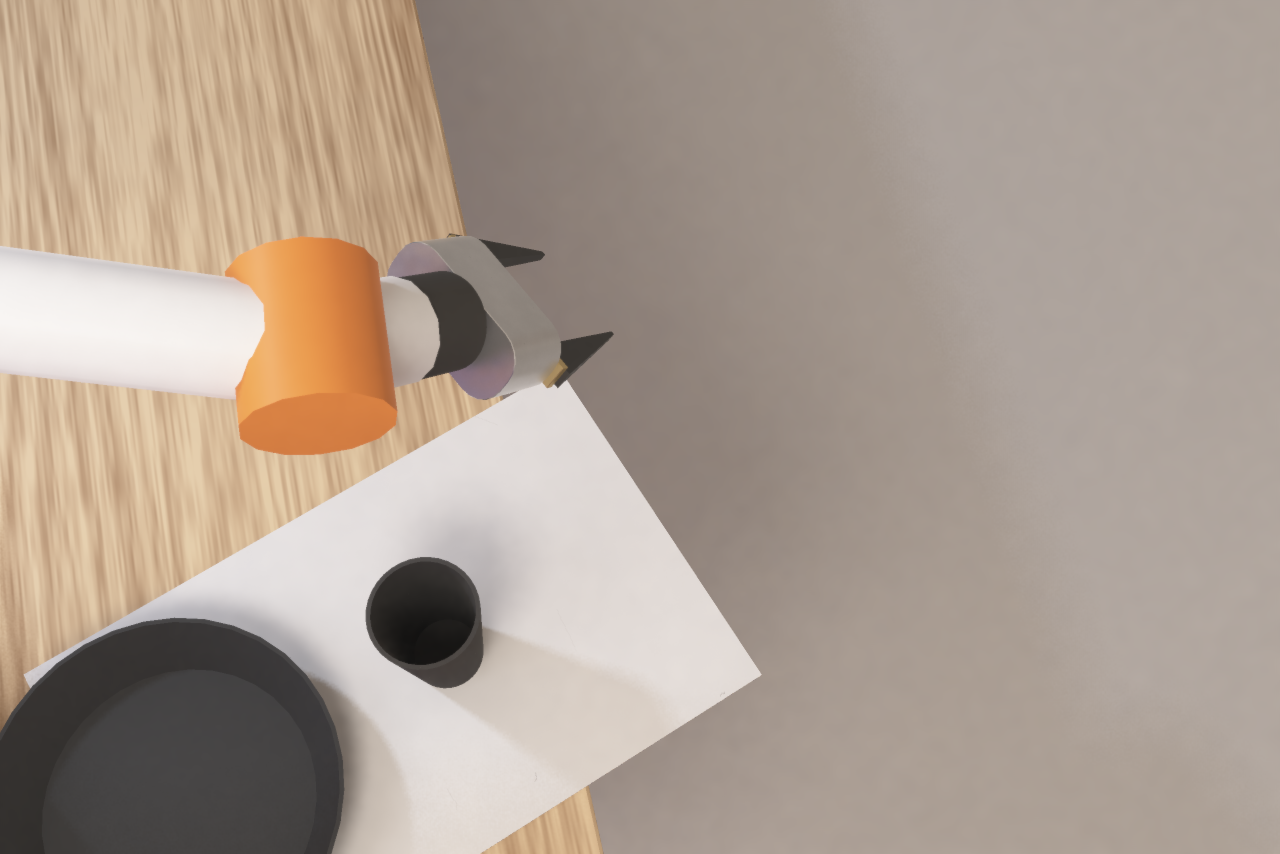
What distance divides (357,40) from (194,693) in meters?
0.551

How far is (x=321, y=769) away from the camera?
3.294 ft

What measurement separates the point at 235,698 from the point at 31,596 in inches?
6.82

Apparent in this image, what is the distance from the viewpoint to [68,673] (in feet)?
3.308

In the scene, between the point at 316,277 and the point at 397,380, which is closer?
the point at 316,277

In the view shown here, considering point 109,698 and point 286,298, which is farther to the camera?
point 109,698

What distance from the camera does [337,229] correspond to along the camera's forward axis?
117.3cm

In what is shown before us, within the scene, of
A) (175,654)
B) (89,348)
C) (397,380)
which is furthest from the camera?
(175,654)

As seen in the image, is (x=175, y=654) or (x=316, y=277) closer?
(x=316, y=277)

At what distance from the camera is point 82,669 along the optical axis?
101.3 cm

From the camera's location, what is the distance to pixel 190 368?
74.5 cm

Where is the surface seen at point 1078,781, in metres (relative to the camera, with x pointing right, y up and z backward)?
(0.495, -0.400, -1.677)

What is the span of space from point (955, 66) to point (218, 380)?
1498mm

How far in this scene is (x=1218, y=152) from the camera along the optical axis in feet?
6.457

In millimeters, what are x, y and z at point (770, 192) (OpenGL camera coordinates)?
(172, 309, -1955)

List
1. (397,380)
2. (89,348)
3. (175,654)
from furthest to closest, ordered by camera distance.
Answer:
(175,654), (397,380), (89,348)

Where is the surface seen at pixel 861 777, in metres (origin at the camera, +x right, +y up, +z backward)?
(0.251, -0.397, -1.682)

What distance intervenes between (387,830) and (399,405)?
311mm

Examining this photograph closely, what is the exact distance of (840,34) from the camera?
2.043 meters

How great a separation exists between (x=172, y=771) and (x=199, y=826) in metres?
0.043

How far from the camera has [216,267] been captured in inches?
45.75

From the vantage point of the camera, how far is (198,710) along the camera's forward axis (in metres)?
1.031

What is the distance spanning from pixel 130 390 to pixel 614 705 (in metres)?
0.439
